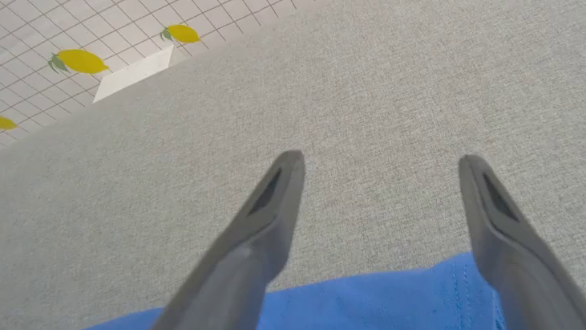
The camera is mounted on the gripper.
What is the distance between the camera and the surface at column 128, row 176? Tell me briefly. Approximately 0.370 meters.
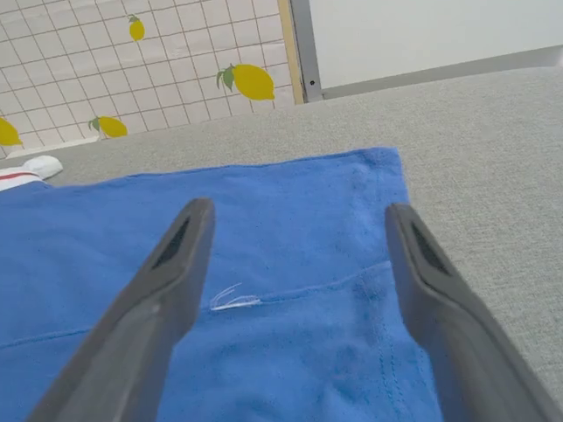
What is the distance between the camera and the surface at column 276, row 127? Tell me briefly. Approximately 0.402 meters.
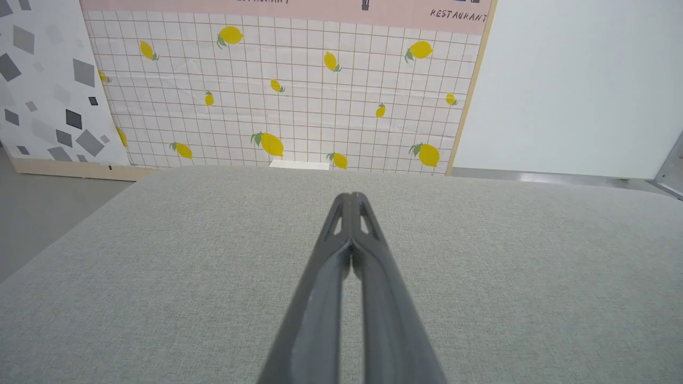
What is the distance between the camera and the surface at column 212, row 215? Tell me briefly. Approximately 0.334 meters.
